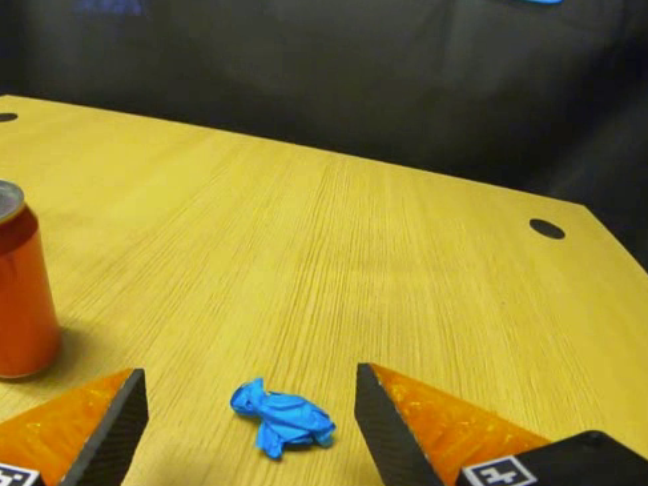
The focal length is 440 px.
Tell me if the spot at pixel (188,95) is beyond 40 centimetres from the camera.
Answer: yes
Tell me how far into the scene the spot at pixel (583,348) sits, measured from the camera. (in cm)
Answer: 32.2 centimetres
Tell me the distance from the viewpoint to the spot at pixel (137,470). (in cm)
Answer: 16.4 centimetres
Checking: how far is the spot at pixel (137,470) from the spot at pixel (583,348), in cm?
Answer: 34.8 centimetres
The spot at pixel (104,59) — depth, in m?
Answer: 0.691 metres
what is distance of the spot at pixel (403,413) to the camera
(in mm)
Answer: 121 millimetres
